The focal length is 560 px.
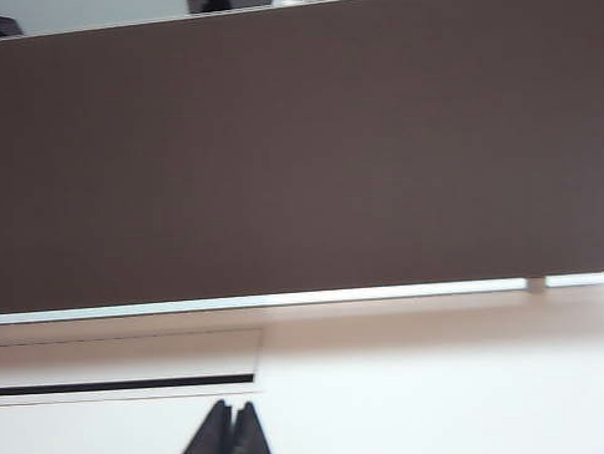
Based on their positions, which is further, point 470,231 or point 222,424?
point 470,231

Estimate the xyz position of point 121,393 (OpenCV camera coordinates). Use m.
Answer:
(-0.184, 0.169, 0.583)

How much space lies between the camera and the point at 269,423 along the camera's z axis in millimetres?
521

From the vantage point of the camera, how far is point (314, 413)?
52.7 cm

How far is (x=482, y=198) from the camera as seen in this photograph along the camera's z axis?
0.613 metres

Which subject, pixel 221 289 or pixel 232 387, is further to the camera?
pixel 221 289

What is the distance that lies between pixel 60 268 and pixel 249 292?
0.227 meters

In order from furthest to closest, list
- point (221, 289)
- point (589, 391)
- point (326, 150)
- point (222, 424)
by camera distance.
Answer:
point (221, 289) → point (326, 150) → point (589, 391) → point (222, 424)

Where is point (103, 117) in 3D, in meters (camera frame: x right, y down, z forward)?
(-0.207, -0.114, 0.586)

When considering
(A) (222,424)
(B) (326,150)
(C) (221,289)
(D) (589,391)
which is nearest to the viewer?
(A) (222,424)

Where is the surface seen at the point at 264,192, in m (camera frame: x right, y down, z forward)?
(-0.041, -0.038, 0.618)

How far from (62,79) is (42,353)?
1.039ft

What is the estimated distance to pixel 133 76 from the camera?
56.6 centimetres

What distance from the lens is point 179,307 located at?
0.727 m

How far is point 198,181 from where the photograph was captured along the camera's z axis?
2.017ft

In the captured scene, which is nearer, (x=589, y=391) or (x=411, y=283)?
(x=589, y=391)

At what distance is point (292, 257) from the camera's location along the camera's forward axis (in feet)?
2.150

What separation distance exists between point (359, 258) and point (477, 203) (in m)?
0.143

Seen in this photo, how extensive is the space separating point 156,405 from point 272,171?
263 millimetres

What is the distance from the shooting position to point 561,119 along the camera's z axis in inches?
22.51

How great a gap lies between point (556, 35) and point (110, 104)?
0.444m

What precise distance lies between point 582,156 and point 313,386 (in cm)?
35.9

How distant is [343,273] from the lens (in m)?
0.663
